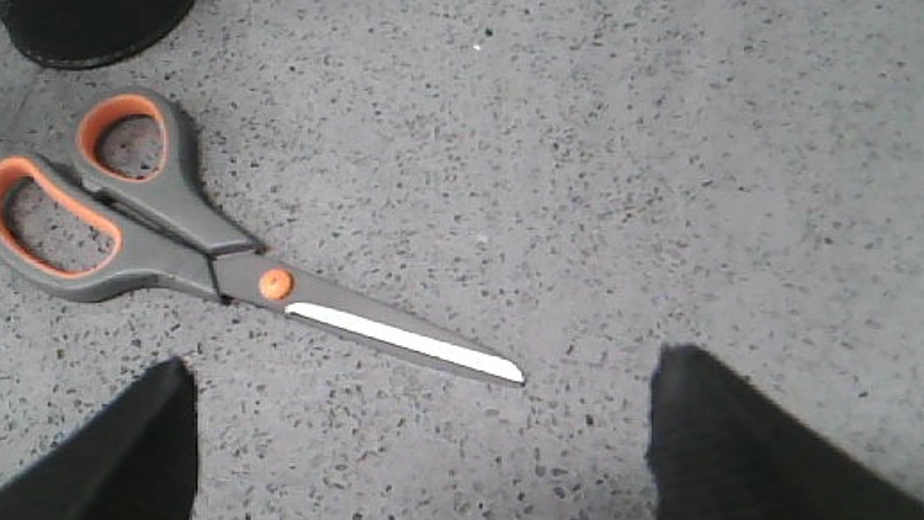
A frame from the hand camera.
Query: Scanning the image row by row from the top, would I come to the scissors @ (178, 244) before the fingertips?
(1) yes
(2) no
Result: 1
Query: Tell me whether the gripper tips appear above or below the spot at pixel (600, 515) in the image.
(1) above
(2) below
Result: 1
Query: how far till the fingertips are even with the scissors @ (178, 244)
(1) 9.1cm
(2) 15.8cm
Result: 2
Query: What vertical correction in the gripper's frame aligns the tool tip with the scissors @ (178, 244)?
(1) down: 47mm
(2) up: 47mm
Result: 1
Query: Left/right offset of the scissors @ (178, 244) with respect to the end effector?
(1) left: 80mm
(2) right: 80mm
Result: 1
